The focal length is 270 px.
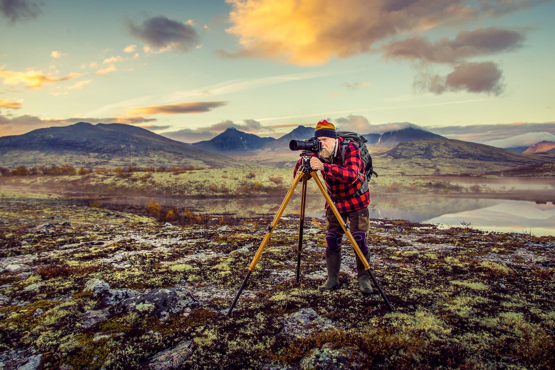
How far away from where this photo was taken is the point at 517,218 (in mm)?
22416

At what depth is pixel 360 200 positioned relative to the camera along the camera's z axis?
19.1 feet

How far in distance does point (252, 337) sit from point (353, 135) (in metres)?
4.54

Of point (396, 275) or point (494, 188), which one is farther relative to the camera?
point (494, 188)

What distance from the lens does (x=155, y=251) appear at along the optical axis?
10.4 m

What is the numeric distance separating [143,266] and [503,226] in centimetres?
2209

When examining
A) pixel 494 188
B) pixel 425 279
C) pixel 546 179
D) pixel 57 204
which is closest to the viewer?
pixel 425 279

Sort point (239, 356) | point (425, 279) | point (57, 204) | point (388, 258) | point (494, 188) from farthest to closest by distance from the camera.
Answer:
point (494, 188)
point (57, 204)
point (388, 258)
point (425, 279)
point (239, 356)

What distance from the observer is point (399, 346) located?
4043 mm

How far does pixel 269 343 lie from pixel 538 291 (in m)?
5.89

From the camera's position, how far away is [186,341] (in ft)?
14.3

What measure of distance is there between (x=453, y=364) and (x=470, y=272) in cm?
480

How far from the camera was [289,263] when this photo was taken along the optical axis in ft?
29.0

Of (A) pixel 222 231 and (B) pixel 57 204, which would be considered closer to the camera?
(A) pixel 222 231

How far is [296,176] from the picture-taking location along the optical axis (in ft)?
18.1

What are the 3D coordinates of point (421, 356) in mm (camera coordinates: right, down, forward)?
(1986, 2378, 3824)

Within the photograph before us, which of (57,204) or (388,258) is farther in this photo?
(57,204)

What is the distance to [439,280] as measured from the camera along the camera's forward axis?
22.5 ft

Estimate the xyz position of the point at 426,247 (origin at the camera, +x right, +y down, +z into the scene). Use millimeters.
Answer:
(5964, 2544, 11060)

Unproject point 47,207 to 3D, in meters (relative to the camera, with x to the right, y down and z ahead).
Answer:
(-21.20, 2.12, 23.99)

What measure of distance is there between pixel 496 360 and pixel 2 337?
25.2ft

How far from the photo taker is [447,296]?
19.2 ft

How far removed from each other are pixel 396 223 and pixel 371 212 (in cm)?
990
